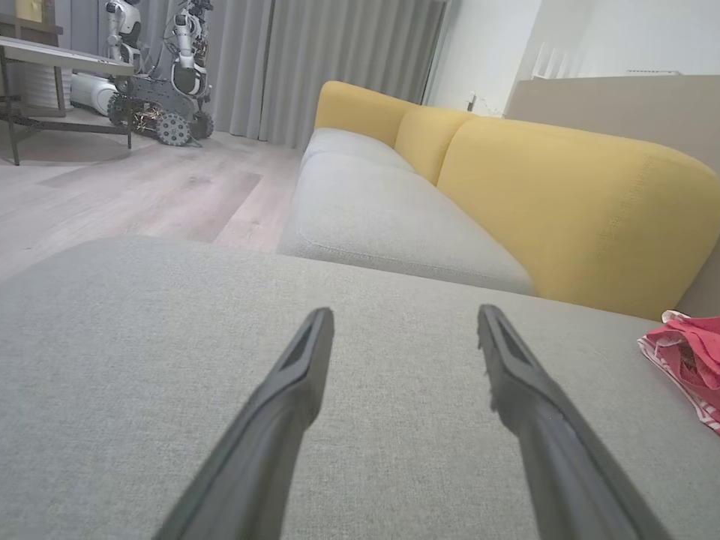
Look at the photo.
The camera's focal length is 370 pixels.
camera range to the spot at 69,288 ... 14.4 inches
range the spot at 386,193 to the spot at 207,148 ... 83.4 inches
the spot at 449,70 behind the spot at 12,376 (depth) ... 100.8 inches
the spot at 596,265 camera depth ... 28.1 inches
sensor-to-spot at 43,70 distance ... 99.0 inches
